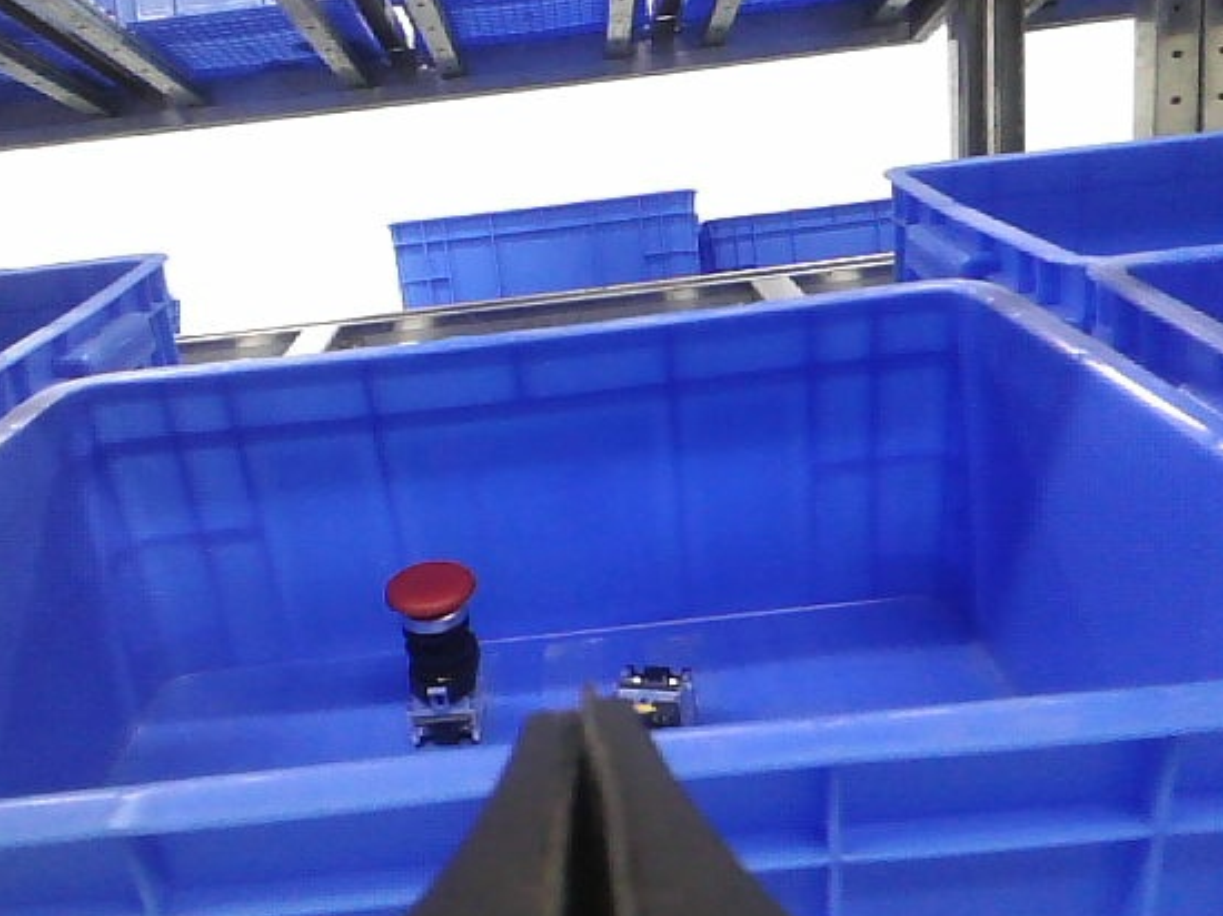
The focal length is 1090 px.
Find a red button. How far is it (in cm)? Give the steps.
Location: (432, 592)
Edge pixels: (385, 591), (476, 591)
Apparent span = 476 - 385 = 91 px
True span ~ 3.9 cm
Distance from the camera = focal length * true span / apparent span = 1090 * 3.9 / 91 = 46.7 cm
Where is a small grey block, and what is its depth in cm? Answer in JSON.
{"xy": [652, 692], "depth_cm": 45.0}
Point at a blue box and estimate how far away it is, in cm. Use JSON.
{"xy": [192, 801], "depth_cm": 21.6}
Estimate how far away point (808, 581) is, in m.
0.545
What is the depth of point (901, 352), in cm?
50.2
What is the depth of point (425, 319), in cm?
117.5
